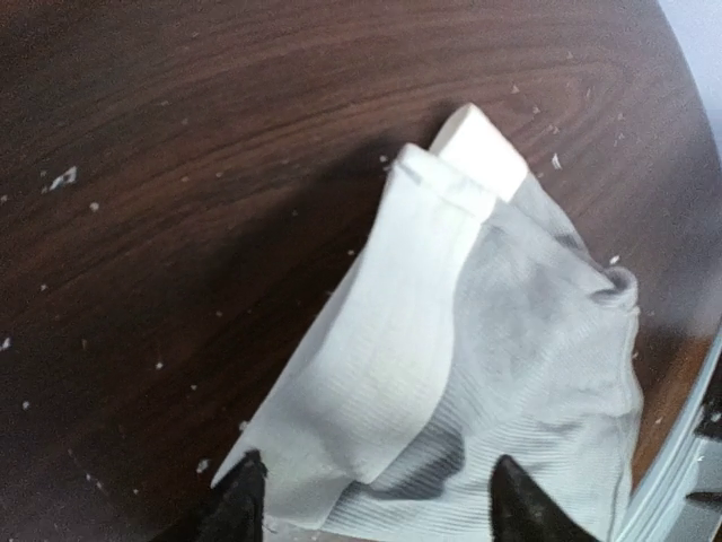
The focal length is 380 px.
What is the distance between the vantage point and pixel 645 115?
0.214m

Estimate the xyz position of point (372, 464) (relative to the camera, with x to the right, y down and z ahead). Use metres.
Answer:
(0.000, 0.054, 0.104)

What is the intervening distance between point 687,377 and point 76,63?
0.429 m

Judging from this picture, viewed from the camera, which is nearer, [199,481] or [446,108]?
[199,481]

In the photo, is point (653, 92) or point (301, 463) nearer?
point (301, 463)

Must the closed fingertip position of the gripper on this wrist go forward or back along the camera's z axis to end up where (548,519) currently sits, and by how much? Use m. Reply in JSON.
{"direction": "back", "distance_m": 0.034}

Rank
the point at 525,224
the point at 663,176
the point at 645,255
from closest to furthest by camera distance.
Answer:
1. the point at 525,224
2. the point at 645,255
3. the point at 663,176

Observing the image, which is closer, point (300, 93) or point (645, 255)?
point (300, 93)

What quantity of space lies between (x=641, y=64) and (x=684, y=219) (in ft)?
0.436

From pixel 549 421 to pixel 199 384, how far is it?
13.4 centimetres

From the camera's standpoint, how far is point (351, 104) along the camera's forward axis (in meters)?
0.117

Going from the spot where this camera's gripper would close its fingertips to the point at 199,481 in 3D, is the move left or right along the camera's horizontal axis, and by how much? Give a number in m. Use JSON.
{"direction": "left", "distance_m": 0.053}

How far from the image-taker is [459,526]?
11.9 cm

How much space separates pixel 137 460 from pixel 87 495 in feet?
0.075

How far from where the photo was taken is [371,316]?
10.0 cm

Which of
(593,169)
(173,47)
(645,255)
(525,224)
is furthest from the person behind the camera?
(645,255)

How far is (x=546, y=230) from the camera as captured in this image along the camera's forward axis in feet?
0.427

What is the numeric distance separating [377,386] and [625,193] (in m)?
0.194

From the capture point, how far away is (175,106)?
94 mm

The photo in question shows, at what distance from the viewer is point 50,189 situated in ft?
0.257

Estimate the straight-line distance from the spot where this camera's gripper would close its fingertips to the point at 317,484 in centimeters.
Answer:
1.9

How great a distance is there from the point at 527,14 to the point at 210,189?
187mm

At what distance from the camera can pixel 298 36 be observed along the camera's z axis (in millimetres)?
109

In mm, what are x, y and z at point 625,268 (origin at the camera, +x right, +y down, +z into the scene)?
(148, -8, 187)

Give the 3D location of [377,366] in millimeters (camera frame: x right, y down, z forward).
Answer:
(2, 23, 100)

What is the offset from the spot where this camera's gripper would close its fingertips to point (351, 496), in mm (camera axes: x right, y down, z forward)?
(-7, 13, 10)

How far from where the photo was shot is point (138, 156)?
0.090m
